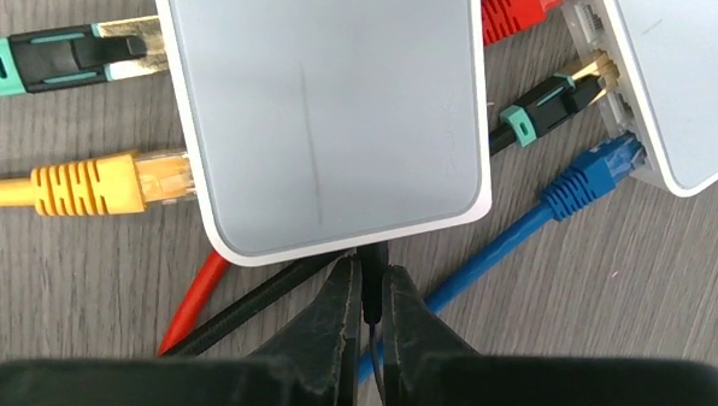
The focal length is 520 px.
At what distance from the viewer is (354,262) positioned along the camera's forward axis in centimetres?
13.8

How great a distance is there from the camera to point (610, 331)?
19.9 centimetres

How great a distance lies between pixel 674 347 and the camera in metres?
0.214

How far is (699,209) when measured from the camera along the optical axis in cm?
19.5

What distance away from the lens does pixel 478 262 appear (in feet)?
0.552

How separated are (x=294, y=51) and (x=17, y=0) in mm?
61

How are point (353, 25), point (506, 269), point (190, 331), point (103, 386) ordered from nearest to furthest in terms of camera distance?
point (103, 386), point (353, 25), point (190, 331), point (506, 269)

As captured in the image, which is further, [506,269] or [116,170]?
[506,269]

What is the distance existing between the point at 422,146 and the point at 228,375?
0.311ft

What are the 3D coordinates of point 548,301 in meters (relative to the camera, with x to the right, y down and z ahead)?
(0.069, 0.036, 0.186)

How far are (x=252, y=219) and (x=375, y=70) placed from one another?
44mm

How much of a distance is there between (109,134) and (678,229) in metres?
0.198

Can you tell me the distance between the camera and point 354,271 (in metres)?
0.130

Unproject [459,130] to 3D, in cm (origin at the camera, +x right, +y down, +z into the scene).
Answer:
(2.4, -1.7, 12.3)

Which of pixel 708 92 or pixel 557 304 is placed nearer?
pixel 708 92

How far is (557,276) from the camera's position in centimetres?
18.3

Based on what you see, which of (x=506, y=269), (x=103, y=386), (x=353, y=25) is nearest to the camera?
(x=103, y=386)

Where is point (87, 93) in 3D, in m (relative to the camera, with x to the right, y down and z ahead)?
(-0.064, -0.026, 0.126)

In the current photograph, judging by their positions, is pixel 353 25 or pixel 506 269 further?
pixel 506 269

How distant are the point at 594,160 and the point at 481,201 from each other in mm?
57

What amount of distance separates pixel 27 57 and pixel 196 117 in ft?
0.116

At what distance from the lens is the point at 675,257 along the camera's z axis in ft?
0.651

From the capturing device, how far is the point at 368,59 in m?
0.116
